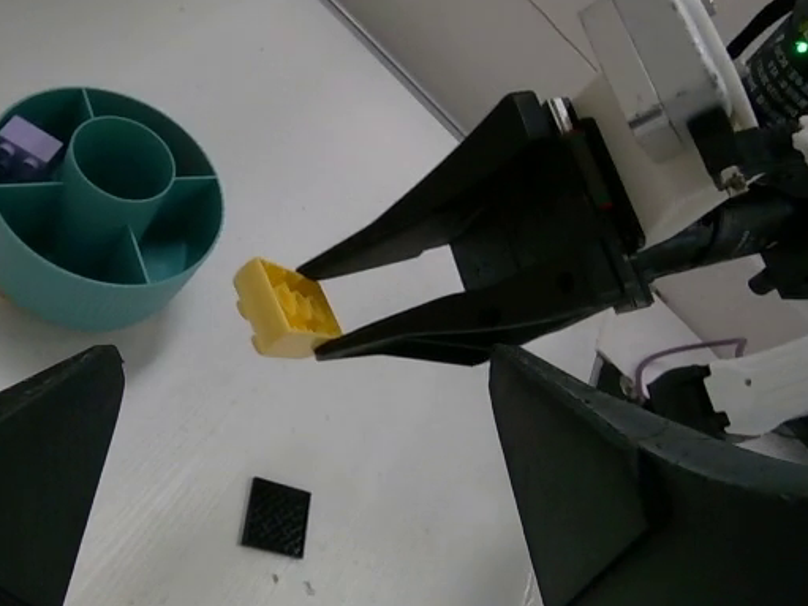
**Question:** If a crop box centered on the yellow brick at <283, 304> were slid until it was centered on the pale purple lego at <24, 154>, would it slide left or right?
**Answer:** Left.

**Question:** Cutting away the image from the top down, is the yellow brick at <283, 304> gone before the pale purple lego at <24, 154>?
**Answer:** No.

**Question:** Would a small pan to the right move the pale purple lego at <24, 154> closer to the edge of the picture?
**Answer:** Yes.

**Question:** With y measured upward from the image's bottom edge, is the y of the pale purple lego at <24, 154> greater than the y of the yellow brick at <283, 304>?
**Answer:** Yes.

